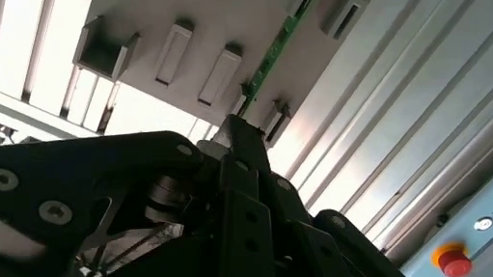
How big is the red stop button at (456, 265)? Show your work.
Real size: about 3.0 cm
Opposite edges: (444, 252), (465, 275)
Size in pixels = sqrt((465 - 444)^2 + (275 - 252)^2) = 31 px
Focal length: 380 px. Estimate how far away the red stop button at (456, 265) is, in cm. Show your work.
Distance from the camera = focal length * real size / size in pixels = 380 * 3.0 / 31 = 36.8 cm
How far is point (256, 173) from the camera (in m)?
0.128
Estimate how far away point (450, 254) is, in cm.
39.3
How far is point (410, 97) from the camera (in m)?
0.359
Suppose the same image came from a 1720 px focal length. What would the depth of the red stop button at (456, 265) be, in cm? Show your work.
Distance from the camera = focal length * real size / size in pixels = 1720 * 3.0 / 31 = 166.5 cm
